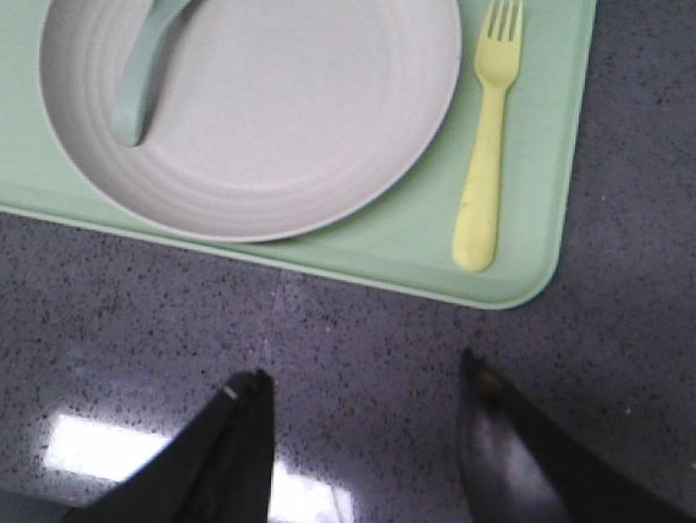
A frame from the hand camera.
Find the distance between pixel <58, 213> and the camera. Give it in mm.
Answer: Somewhere near 329 millimeters.
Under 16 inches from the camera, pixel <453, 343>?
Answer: yes
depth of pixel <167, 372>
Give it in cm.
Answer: The camera is 31.3 centimeters from pixel <167, 372>.
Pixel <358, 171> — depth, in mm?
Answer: Roughly 330 millimeters.
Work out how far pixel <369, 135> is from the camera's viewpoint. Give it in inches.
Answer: 13.2 inches.
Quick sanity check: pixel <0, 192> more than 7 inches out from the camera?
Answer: yes
